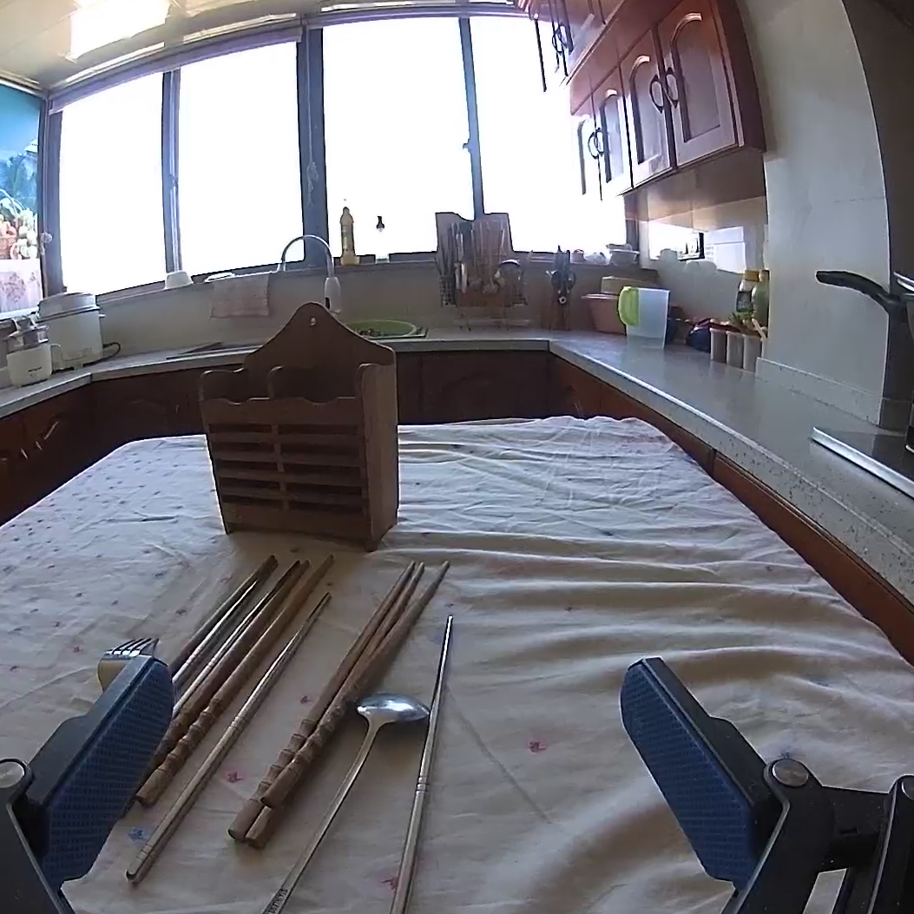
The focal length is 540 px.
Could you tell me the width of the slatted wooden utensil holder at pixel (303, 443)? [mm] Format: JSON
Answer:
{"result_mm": 158}
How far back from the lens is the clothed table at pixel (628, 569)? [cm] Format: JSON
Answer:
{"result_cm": 34.5}
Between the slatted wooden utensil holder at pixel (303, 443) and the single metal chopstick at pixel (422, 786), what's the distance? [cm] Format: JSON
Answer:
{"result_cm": 26.2}
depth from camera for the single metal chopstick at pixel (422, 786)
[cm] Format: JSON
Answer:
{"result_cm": 19.8}
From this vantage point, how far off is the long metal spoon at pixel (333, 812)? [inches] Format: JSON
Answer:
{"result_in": 7.4}
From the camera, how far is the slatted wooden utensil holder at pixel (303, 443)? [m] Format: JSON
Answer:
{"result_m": 0.389}
